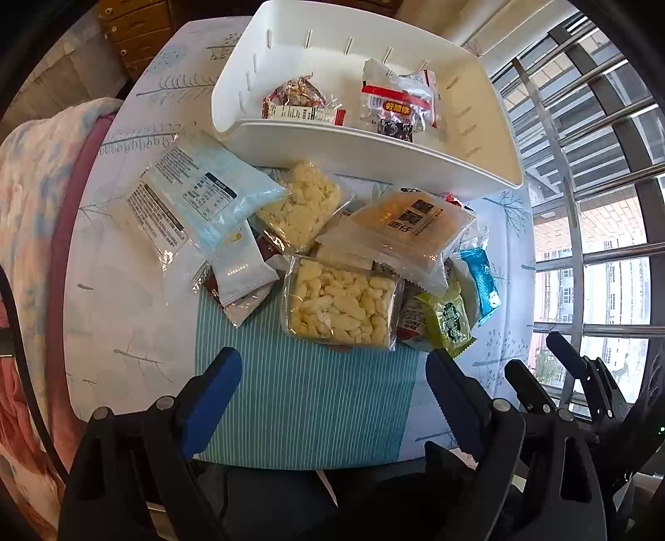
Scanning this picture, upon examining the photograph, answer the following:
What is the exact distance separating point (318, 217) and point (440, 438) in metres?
0.334

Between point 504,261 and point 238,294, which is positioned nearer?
point 238,294

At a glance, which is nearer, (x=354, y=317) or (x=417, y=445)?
(x=354, y=317)

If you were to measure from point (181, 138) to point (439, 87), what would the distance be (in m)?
0.412

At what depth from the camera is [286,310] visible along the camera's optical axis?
0.235m

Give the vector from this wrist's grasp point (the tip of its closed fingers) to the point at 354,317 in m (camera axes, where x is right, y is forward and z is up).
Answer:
(0.022, 0.104, 0.002)

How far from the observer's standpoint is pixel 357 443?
0.267 m

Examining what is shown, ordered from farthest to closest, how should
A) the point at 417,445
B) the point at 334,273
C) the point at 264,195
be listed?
the point at 417,445 > the point at 334,273 > the point at 264,195

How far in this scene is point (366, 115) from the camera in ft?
0.894

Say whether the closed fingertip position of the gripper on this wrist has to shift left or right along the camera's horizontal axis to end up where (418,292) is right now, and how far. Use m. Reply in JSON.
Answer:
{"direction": "right", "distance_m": 0.087}

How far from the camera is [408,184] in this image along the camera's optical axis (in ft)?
0.984

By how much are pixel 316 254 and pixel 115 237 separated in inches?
10.34

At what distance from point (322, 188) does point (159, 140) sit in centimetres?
23.9

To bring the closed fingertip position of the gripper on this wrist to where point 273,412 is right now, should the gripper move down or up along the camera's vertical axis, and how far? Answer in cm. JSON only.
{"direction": "down", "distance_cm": 11.1}

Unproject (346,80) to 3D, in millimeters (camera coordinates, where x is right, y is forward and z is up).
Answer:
(23, 285, 288)

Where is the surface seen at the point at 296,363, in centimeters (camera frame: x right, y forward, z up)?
(-3.7, 26.6, -8.8)

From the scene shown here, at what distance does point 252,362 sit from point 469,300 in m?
0.235

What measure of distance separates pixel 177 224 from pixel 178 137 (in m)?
0.167

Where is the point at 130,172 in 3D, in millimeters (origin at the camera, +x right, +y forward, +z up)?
(-266, 239, 145)

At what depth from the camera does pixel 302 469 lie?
250mm

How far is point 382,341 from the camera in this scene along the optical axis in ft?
0.758

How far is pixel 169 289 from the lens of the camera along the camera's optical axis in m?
0.249

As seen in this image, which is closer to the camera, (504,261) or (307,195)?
(307,195)

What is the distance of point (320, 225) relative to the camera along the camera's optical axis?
25.1 centimetres

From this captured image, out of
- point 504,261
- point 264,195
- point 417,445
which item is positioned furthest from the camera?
point 504,261

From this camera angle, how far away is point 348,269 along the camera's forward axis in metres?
0.239

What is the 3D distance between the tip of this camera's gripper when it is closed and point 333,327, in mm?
99
